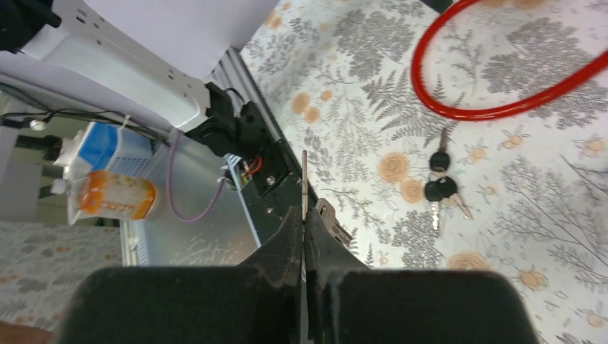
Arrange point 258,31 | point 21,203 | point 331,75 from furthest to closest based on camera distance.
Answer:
point 21,203, point 258,31, point 331,75

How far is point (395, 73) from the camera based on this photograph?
0.427 metres

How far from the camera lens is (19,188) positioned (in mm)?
1974

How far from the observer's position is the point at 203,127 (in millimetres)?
447

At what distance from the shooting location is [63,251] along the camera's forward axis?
191.1 centimetres

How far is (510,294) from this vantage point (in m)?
0.033

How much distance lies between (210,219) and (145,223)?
0.923 feet

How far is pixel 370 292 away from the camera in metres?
0.032

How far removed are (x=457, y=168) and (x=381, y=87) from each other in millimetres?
160

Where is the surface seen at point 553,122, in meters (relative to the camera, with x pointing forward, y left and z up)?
(0.301, -0.242, 0.052)

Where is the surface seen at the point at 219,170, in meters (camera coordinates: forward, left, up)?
(0.634, 0.178, 0.011)

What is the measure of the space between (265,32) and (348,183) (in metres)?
0.409

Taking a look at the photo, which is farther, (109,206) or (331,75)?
(109,206)

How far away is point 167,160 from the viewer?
0.793 m

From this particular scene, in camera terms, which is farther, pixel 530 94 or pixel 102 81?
pixel 102 81

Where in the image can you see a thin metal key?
(304, 179)

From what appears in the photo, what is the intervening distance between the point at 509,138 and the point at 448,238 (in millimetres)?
122

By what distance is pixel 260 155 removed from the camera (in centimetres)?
54.6
